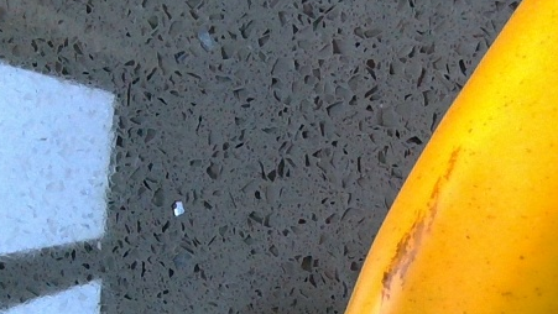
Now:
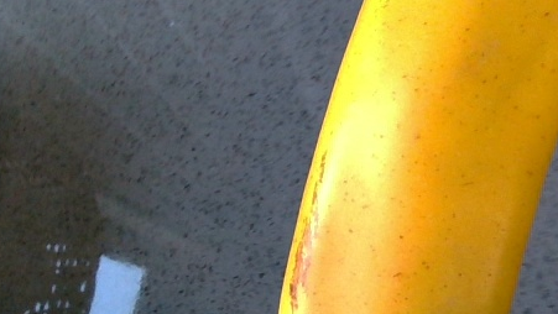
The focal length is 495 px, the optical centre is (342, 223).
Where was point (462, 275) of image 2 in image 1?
moved
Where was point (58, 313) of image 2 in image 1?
out of view
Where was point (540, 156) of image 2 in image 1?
moved
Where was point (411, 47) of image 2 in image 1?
moved
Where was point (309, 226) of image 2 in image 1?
moved
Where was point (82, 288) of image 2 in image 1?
out of view
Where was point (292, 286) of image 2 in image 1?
moved
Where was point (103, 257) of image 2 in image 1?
out of view
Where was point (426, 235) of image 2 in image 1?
moved
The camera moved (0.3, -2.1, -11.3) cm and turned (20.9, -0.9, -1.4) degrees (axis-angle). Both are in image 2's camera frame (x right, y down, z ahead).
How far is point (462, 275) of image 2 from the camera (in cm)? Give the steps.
Same point in image 1: it moved, so can't triangulate
Estimated depth ≈ 7.0 cm
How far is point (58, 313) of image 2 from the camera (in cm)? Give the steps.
Same point in image 1: out of view, so can't triangulate
Estimated depth ≈ 23.9 cm
